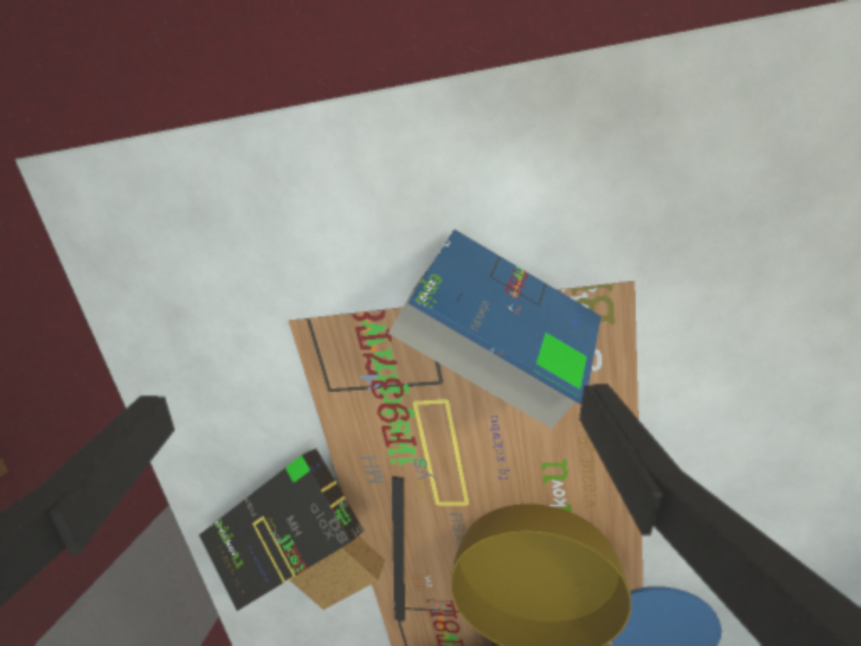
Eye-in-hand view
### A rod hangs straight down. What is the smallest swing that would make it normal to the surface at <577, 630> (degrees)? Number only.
82

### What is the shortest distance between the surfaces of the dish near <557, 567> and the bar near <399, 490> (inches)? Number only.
2.0

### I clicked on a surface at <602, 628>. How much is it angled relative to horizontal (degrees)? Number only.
86

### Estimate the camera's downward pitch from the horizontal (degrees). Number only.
65

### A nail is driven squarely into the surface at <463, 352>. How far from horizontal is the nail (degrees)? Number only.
90

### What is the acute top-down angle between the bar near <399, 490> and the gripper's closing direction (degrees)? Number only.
88

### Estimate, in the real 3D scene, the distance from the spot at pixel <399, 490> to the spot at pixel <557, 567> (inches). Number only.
6.0

